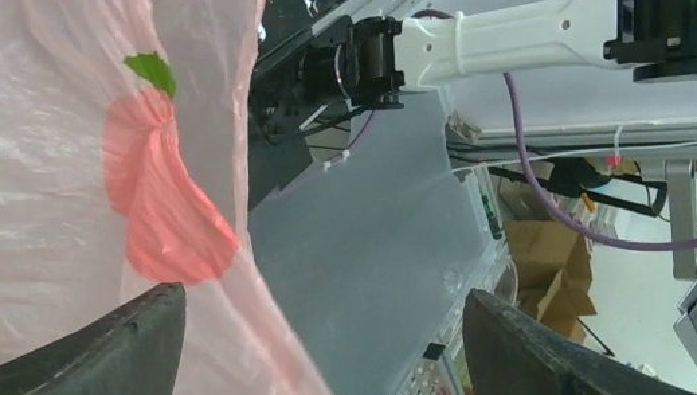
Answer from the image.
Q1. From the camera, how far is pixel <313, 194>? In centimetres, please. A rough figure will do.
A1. It's 68 centimetres away.

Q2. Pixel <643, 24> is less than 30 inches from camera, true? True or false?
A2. True

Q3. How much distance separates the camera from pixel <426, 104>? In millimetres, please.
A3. 879 millimetres.

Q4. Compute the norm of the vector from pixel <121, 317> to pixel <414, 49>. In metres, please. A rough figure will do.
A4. approx 0.46 metres

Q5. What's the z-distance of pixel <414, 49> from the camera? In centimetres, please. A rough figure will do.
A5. I'd estimate 53 centimetres.

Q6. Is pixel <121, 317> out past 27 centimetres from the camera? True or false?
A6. False

